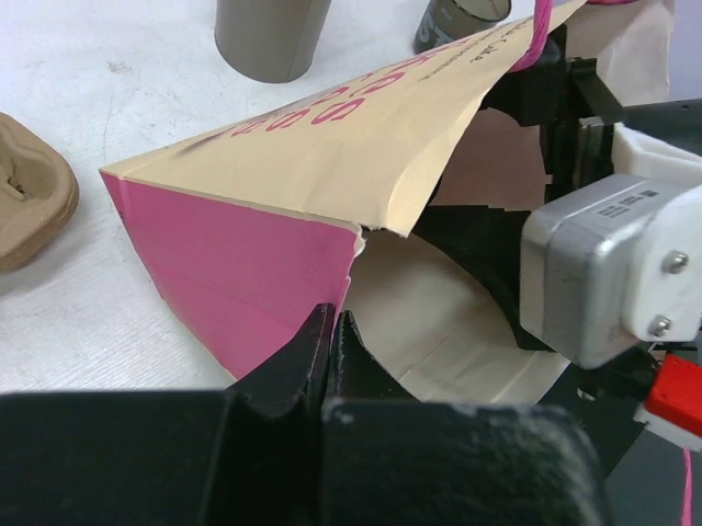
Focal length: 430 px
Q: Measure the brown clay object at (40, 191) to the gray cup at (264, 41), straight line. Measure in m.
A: The brown clay object at (40, 191) and the gray cup at (264, 41) are 0.233 m apart.
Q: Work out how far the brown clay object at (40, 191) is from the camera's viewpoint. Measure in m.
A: The depth of the brown clay object at (40, 191) is 0.319 m.
